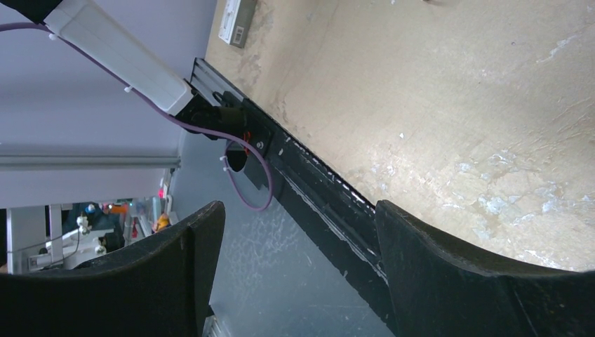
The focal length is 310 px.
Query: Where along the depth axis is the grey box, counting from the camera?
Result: The camera is 57.8 centimetres from the grey box.
